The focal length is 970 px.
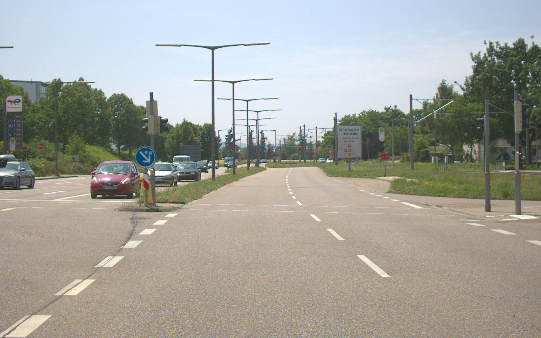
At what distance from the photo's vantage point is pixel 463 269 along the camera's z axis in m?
13.7

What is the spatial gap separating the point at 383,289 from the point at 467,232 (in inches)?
386

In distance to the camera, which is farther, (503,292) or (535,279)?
(535,279)

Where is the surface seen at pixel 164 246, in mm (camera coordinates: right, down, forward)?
(-1846, 1424, 17109)

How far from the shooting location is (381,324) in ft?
30.1

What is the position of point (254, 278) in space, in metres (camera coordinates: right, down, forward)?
(-0.19, 1.45, 12.51)

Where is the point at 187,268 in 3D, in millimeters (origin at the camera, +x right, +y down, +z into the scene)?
(-1153, 1451, 13719)

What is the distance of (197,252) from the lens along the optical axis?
1611 cm

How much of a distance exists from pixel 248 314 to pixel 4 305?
260cm

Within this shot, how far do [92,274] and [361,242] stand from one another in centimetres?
661

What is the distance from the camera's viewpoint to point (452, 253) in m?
16.2

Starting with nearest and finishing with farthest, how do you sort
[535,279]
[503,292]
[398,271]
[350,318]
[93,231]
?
[350,318] < [503,292] < [535,279] < [398,271] < [93,231]

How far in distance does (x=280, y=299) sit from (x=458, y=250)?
680 cm

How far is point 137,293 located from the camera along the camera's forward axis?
11018 millimetres

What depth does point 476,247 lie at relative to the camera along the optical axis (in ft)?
56.9

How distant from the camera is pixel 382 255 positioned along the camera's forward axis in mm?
15708

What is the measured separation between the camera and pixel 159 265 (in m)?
14.1

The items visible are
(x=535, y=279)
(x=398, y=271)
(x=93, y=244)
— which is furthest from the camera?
(x=93, y=244)

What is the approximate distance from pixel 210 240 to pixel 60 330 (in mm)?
9579

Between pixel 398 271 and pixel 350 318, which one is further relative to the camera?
pixel 398 271

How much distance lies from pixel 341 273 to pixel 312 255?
8.66ft

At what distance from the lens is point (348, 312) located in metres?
9.71

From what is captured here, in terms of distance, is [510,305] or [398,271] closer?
[510,305]
